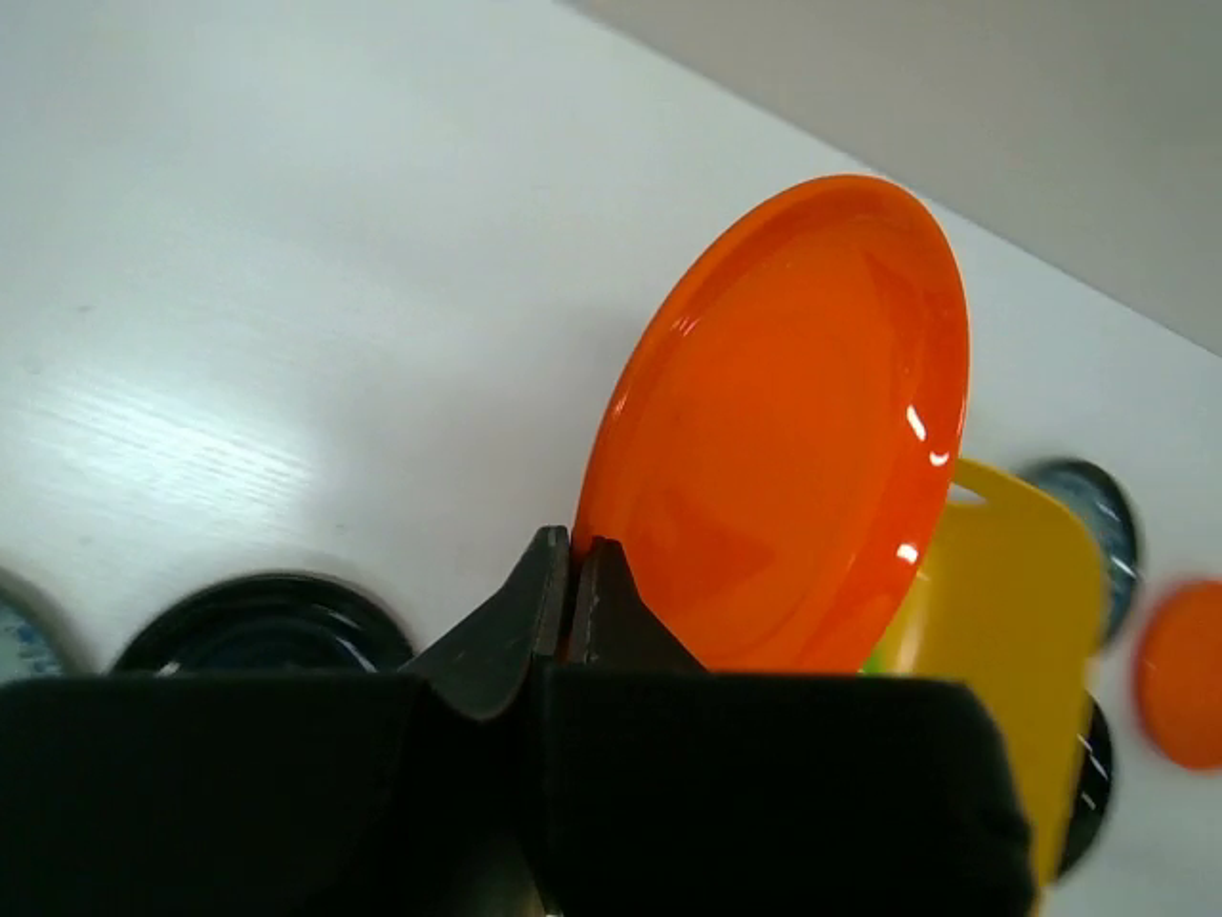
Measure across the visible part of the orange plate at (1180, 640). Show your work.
Real size ≈ 13.3 cm
Opposite edges: (1179, 591), (1179, 763)
Size in the image = 763 − 591 = 172 px
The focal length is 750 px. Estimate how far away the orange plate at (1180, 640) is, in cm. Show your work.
Distance = focal length × real size / size in the image = 750 × 13.3 / 172 = 58.0 cm
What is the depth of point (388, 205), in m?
0.386
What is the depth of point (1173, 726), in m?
0.575
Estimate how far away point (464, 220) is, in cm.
39.9
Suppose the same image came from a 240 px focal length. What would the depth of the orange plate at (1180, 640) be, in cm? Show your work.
Distance = focal length × real size / size in the image = 240 × 13.3 / 172 = 18.6 cm
